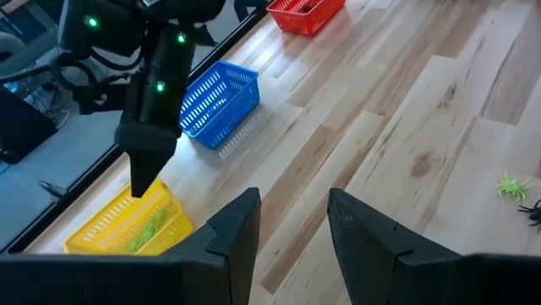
Q1. In the picture, would the green spider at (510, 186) be moved right or left to get to the yellow basket at (106, 235)?
A1. left

Q2. Would 350 mm of travel straight ahead put the fingertips further forward than the green spider?
A2. yes

Q3. As seen in this image, should the gripper go up or down to move away from the yellow basket at (106, 235)?
A3. up

Q4. Would the gripper's fingertips pass the yellow basket at (106, 235) on a forward move of 100 mm?
A4. no

Q5. For the yellow basket at (106, 235) to reach the green spider, which vertical direction in the image does it need to move?
A5. up

